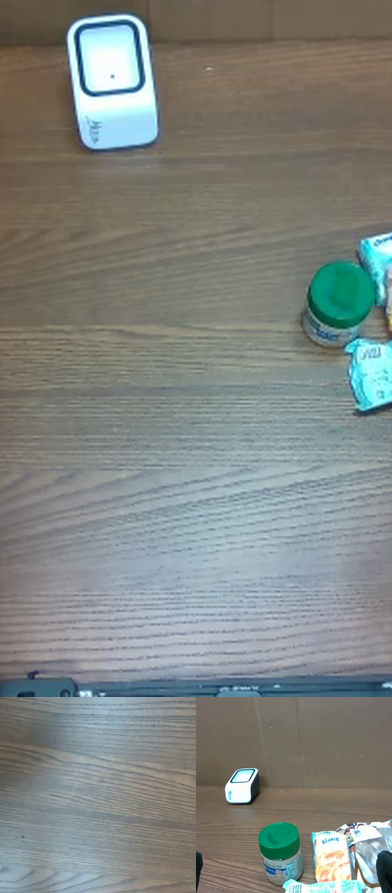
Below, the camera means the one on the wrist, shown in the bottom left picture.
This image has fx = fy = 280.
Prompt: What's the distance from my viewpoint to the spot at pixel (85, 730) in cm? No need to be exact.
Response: 32

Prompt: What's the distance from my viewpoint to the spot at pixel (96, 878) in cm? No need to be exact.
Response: 38

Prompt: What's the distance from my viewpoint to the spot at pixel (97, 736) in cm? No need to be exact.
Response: 32

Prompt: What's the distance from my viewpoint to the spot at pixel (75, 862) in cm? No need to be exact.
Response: 37

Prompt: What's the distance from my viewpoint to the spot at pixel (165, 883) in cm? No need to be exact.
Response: 41

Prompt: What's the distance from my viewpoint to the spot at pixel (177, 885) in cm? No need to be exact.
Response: 42

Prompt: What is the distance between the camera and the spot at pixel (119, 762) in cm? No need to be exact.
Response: 34

